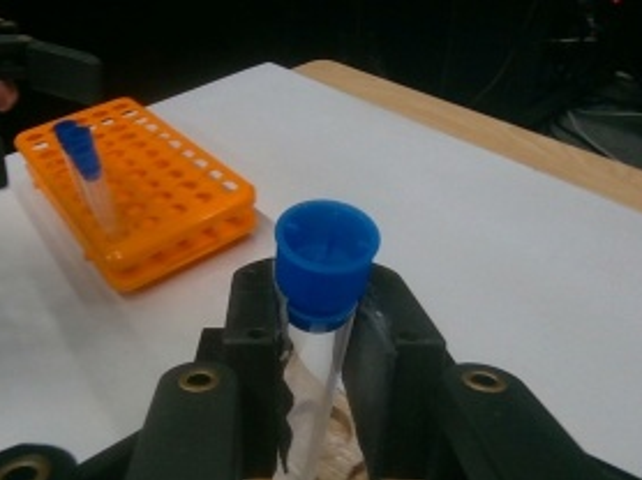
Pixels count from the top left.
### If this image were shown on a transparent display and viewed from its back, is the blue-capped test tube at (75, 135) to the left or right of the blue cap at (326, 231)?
right

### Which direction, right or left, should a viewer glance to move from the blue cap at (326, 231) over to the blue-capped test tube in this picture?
left

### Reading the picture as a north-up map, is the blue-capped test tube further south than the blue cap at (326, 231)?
no

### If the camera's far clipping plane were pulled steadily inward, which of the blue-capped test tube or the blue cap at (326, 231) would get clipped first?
the blue-capped test tube

